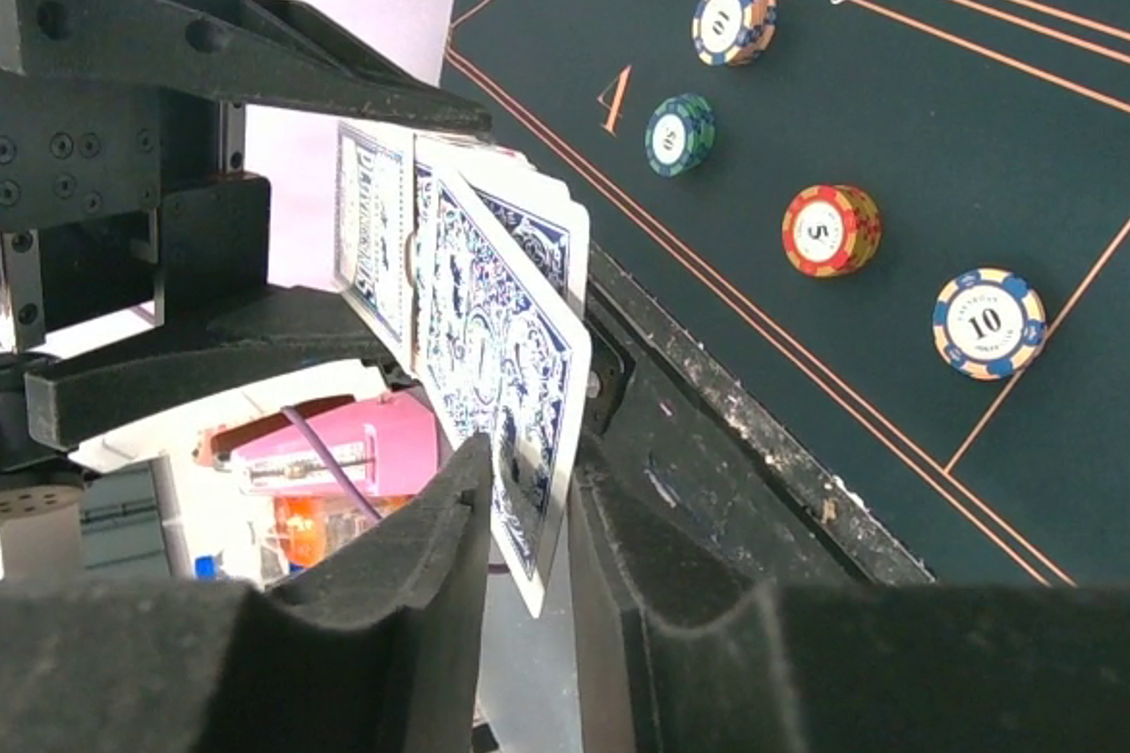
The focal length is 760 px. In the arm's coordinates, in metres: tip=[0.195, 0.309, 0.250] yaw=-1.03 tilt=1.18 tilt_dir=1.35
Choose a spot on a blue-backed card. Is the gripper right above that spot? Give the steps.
Blue-backed card: at (503, 342)
Going straight down, the gripper lands at: (1101, 354)
Error right in the picture ≈ -0.004 m
Error up in the picture ≈ 0.021 m
Picture right, in the arm's axes = (cos(yaw), sin(yaw)) = (cos(-1.03), sin(-1.03)) = (0.515, -0.857)
Picture up, in the arm's axes = (-sin(yaw), cos(yaw)) = (0.857, 0.515)
Move = error right · picture right + error up · picture up = -0.004 · (0.515, -0.857) + 0.021 · (0.857, 0.515) = (0.016, 0.014) m
Goal = tip + move = (0.195, 0.309) + (0.016, 0.014) = (0.211, 0.323) m
Length of the move = √(0.016² + 0.014²) = 0.021 m
Lined up (within 0.02 m)? 0.021 ≥ 0.02, so no
